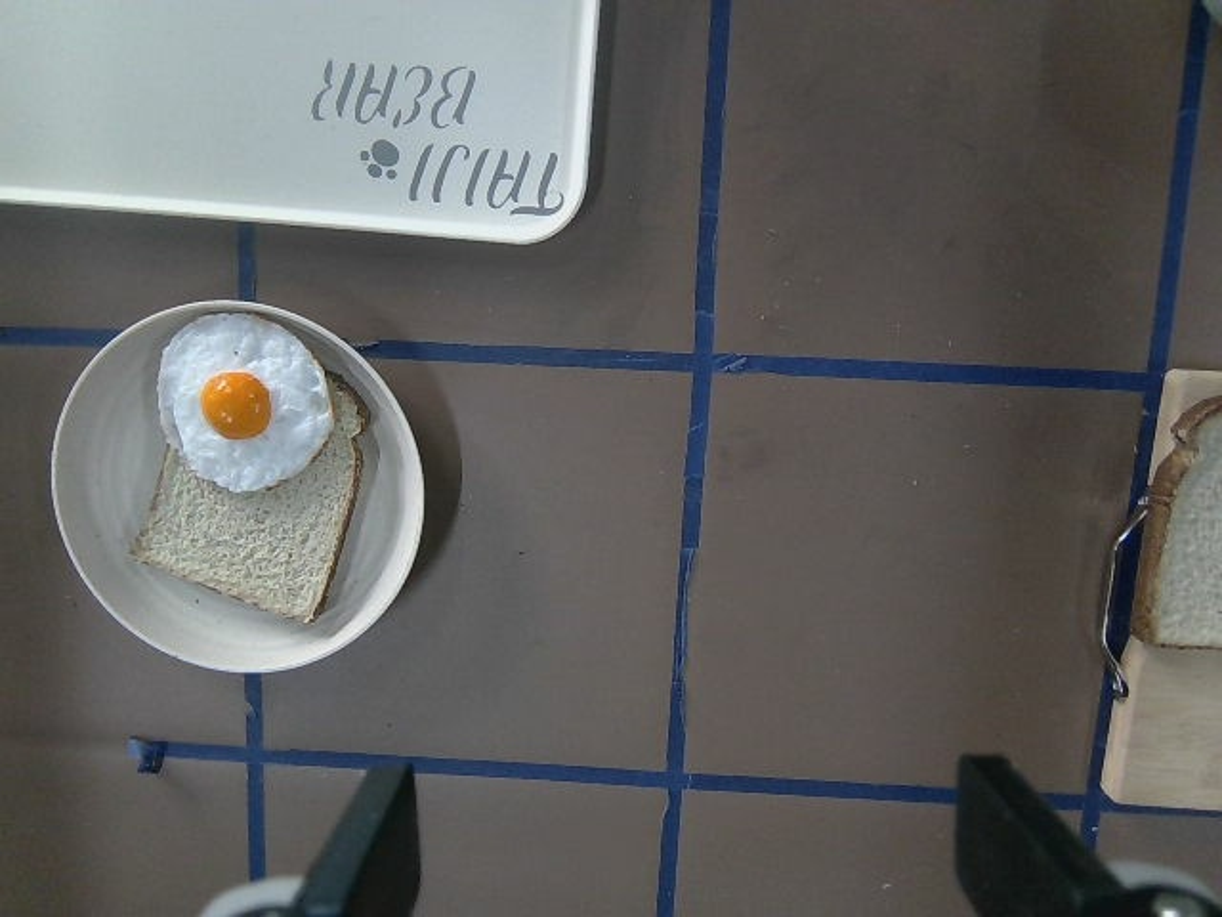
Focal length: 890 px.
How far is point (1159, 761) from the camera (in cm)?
48.3
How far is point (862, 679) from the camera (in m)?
0.496
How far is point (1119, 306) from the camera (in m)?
0.459
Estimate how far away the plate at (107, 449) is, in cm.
47.1
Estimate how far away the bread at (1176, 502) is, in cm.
46.3
